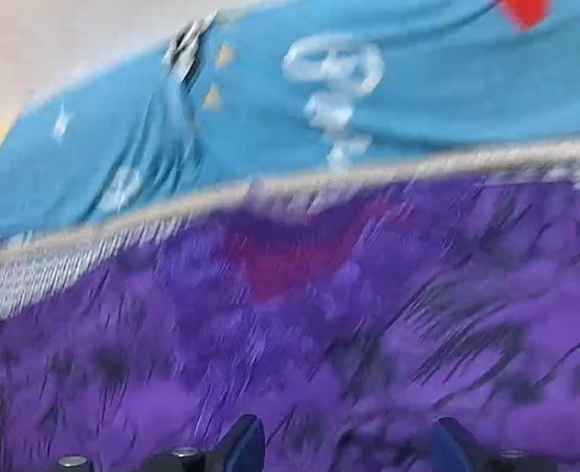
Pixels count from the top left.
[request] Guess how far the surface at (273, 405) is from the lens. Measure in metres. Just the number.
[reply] 0.28
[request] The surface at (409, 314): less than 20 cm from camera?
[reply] no
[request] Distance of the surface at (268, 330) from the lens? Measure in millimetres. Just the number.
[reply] 325
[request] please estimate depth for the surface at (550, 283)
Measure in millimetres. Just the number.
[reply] 249
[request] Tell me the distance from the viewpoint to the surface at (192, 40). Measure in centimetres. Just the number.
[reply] 51
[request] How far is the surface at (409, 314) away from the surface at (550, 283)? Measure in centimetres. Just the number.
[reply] 8
